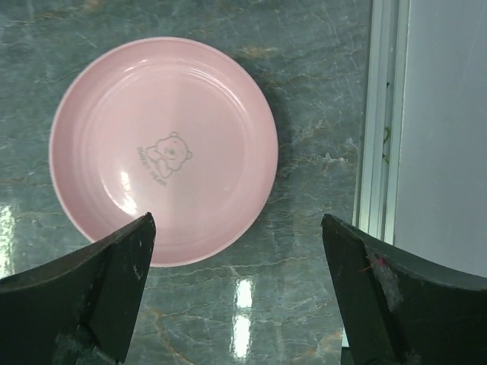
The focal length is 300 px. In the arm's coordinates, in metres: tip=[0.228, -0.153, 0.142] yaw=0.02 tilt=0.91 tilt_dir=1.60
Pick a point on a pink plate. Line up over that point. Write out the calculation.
Pink plate: at (163, 132)
Going straight down, the gripper lands at: (241, 213)
Offset right in the picture ≈ -0.073 m
Offset up in the picture ≈ 0.074 m
Picture right, in the arm's axes = (cos(yaw), sin(yaw)) = (cos(0.02), sin(0.02)) = (1.000, 0.020)
Picture up, in the arm's axes = (-sin(yaw), cos(yaw)) = (-0.020, 1.000)
Move = offset right × picture right + offset up × picture up = -0.073 × (1.000, 0.020) + 0.074 × (-0.020, 1.000) = (-0.074, 0.073) m
Goal = tip + move = (0.228, -0.153) + (-0.074, 0.073) = (0.154, -0.080) m
Length of the move = √((-0.074)² + 0.073²) = 0.104 m
Lined up before moving (within 0.02 m)? 0.104 ≥ 0.02, so no
